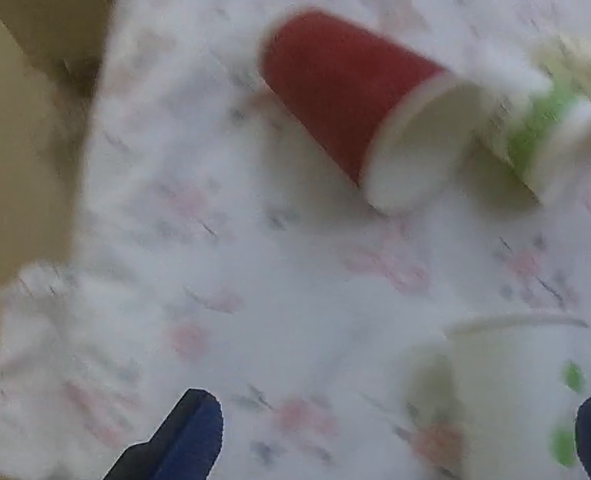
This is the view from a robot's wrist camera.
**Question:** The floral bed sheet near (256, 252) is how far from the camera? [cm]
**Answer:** 26.3 cm

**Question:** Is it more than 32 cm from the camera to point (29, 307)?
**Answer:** yep

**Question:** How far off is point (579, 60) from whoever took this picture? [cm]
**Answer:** 24.5 cm

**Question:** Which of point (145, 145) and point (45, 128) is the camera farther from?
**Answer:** point (45, 128)

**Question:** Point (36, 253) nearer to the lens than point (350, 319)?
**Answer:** nope

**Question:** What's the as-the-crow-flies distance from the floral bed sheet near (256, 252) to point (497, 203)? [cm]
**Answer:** 14.7 cm

